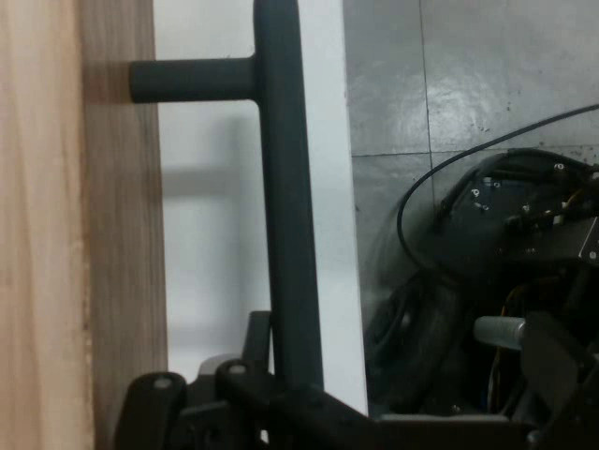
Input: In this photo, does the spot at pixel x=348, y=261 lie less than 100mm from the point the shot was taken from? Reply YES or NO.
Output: NO
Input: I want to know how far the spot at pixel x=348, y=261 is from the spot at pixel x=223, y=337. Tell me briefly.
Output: Looks like 66mm.
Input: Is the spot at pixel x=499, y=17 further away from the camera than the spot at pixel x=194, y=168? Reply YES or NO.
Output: YES
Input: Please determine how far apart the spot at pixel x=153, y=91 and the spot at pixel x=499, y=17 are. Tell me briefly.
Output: My estimate is 820mm.
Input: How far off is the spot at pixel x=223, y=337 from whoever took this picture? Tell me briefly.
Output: 255mm from the camera.
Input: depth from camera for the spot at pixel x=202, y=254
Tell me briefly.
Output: Its depth is about 258mm.
